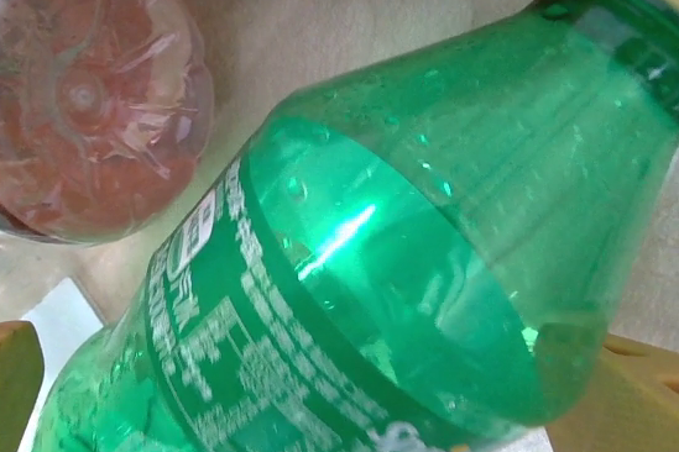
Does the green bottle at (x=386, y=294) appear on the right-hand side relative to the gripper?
Yes
